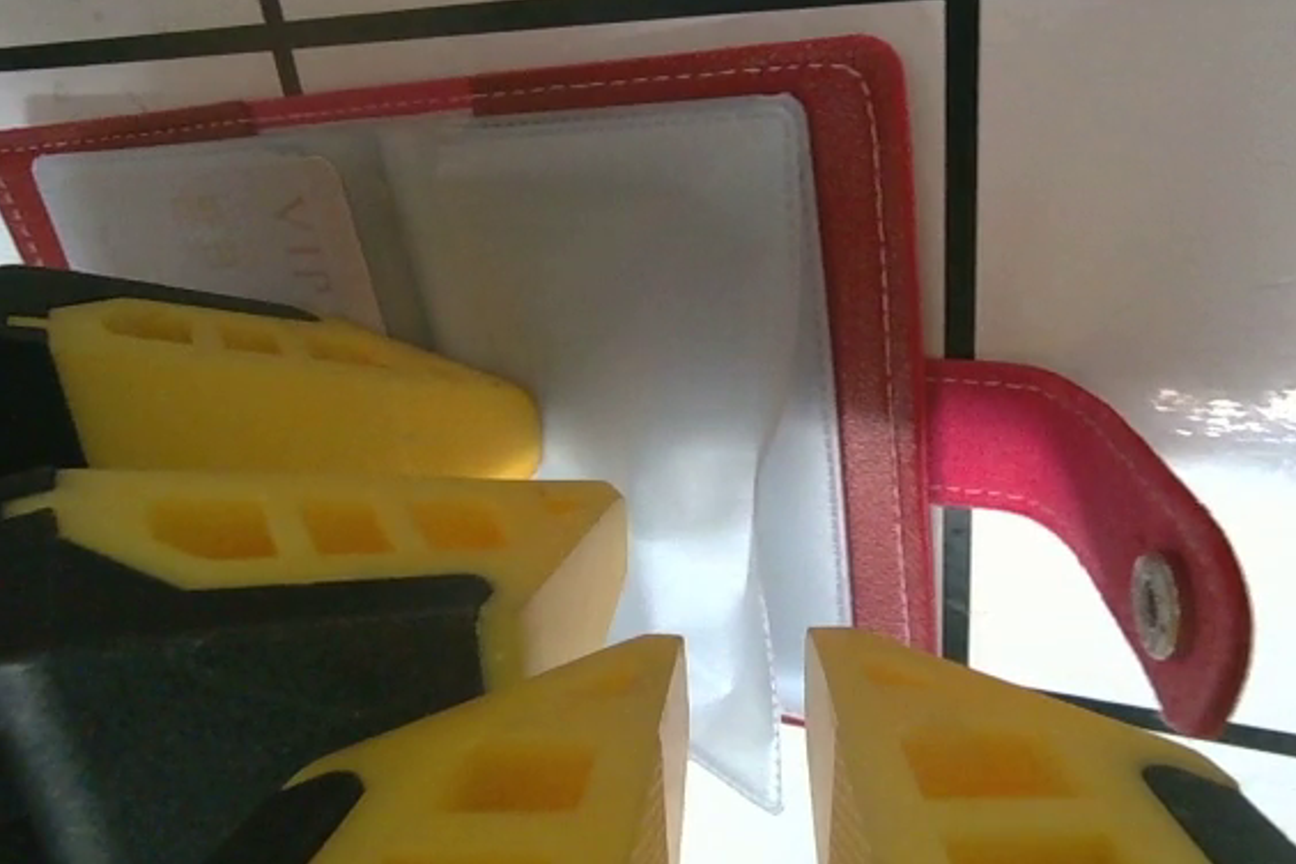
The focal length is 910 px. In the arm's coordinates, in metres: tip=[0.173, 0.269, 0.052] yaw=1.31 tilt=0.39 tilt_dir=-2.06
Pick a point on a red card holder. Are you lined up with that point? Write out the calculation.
Red card holder: at (1005, 437)
Going straight down, the gripper lands at: (843, 498)
Error right in the picture ≈ 0.020 m
Error up in the picture ≈ 0.013 m
Picture right, in the arm's axes = (cos(yaw), sin(yaw)) = (cos(1.31), sin(1.31)) = (0.258, 0.966)
Picture up, in the arm's axes = (-sin(yaw), cos(yaw)) = (-0.966, 0.258)
Move = error right × picture right + error up × picture up = 0.020 × (0.258, 0.966) + 0.013 × (-0.966, 0.258) = (-0.007, 0.023) m
New position = tip + move = (0.173, 0.269) + (-0.007, 0.023) = (0.166, 0.292) m
Length of the move = √((-0.007)² + 0.023²) = 0.024 m
Lined up (within 0.02 m)? 0.024 ≥ 0.02, so no
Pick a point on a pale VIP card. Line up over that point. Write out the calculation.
Pale VIP card: at (249, 221)
Going straight down, the gripper lands at: (843, 498)
Error right in the picture ≈ -0.097 m
Error up in the picture ≈ 0.033 m
Picture right, in the arm's axes = (cos(yaw), sin(yaw)) = (cos(1.31), sin(1.31)) = (0.258, 0.966)
Picture up, in the arm's axes = (-sin(yaw), cos(yaw)) = (-0.966, 0.258)
Move = error right × picture right + error up × picture up = -0.097 × (0.258, 0.966) + 0.033 × (-0.966, 0.258) = (-0.057, -0.085) m
New position = tip + move = (0.173, 0.269) + (-0.057, -0.085) = (0.116, 0.184) m
Length of the move = √((-0.057)² + (-0.085)²) = 0.102 m
Lined up before moving (within 0.02 m)? 0.102 ≥ 0.02, so no
